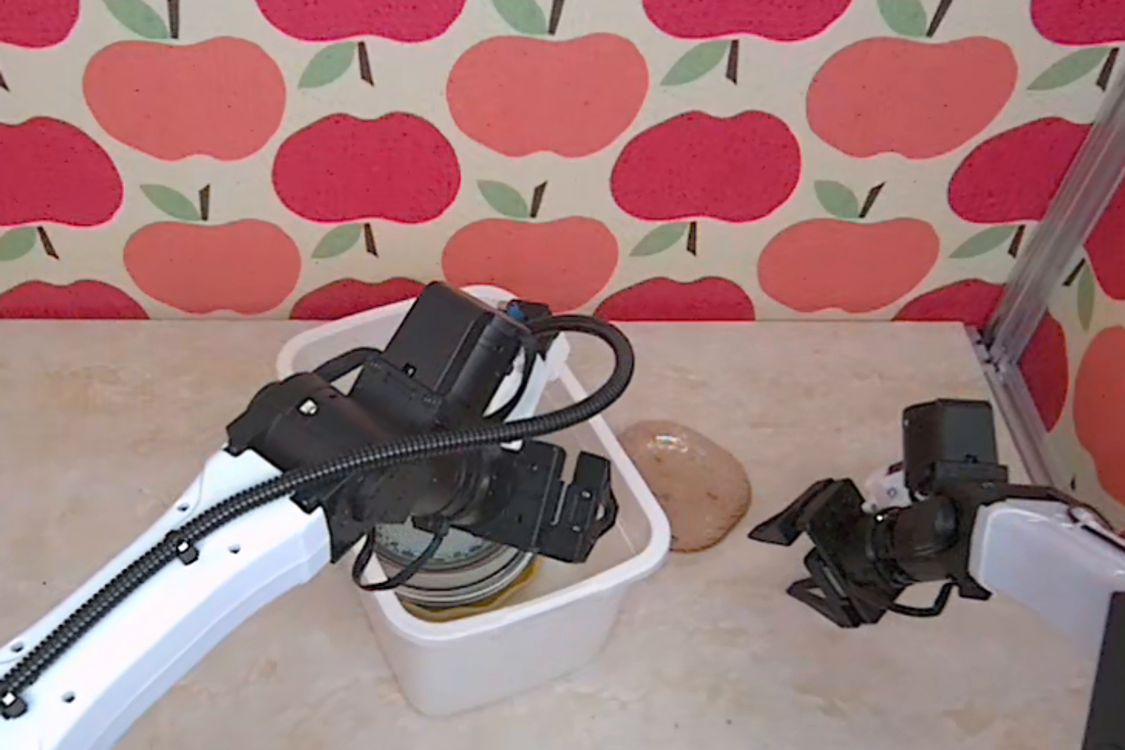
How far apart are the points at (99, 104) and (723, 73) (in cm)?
58.4
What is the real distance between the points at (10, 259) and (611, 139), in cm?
63.5
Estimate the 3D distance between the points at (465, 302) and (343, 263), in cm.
64.5
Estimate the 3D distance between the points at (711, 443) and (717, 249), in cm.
22.0
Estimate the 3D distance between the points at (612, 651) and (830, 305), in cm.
52.3
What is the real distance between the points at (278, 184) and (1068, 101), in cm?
74.9
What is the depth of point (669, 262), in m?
1.204
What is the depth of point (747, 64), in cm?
103.6
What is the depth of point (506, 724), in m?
0.948
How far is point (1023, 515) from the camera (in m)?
0.682
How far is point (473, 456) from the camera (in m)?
0.642
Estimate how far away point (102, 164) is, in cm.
111.5
